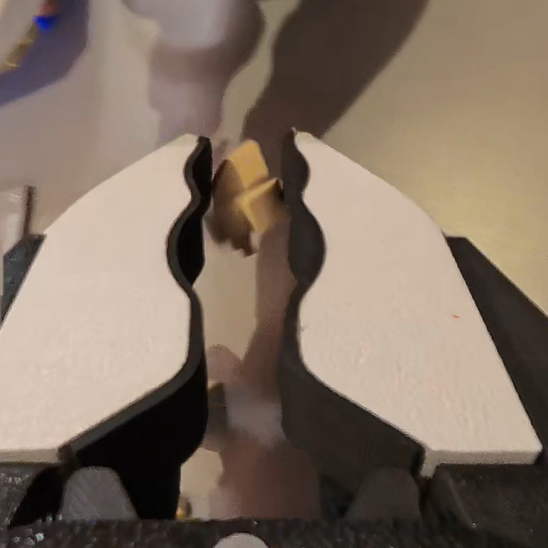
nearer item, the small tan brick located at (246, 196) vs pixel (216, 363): the small tan brick located at (246, 196)
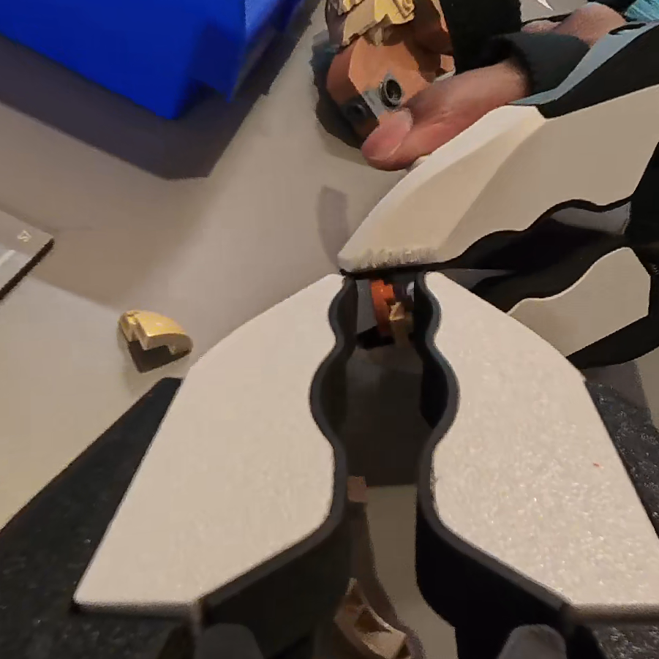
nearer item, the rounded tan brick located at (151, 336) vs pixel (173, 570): pixel (173, 570)
